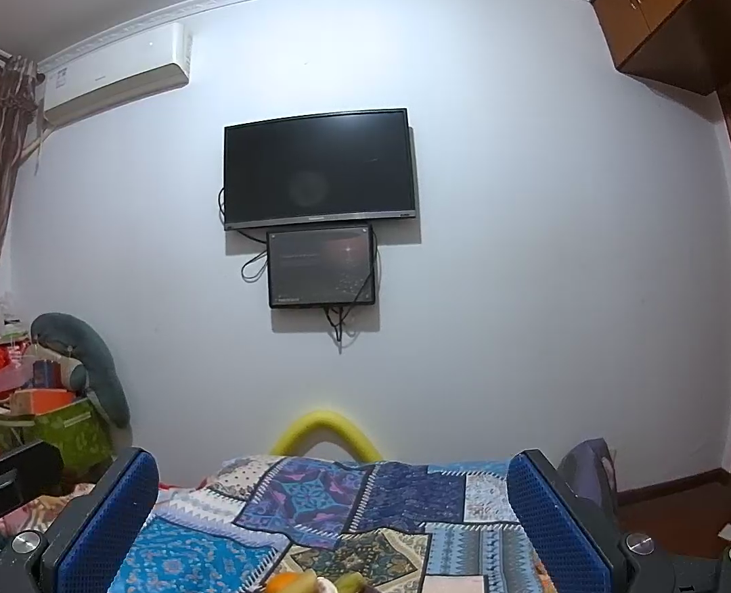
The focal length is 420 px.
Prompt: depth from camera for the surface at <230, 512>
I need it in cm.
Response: It's 67.6cm away.

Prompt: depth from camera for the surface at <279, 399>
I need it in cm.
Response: It's 159.4cm away.

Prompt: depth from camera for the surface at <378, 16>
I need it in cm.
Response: It's 158.3cm away.

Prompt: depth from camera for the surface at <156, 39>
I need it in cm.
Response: It's 148.7cm away.

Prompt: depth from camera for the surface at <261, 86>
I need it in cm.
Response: It's 160.6cm away.

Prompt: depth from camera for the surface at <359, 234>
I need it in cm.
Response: It's 150.7cm away.

